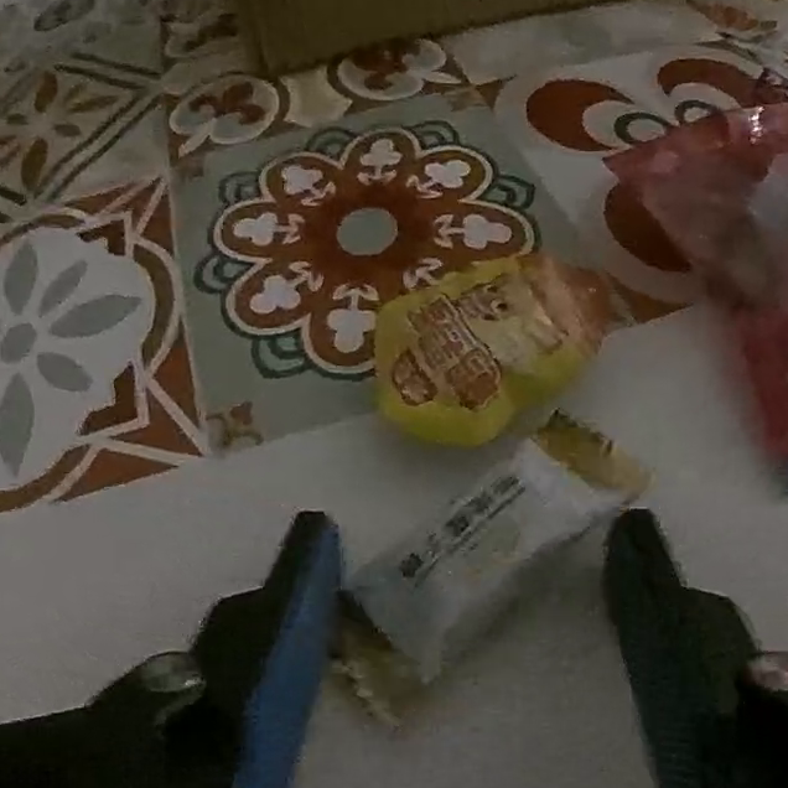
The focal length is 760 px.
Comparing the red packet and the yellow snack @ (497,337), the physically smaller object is the yellow snack.
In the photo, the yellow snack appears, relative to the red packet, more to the left.
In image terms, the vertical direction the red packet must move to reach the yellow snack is down.
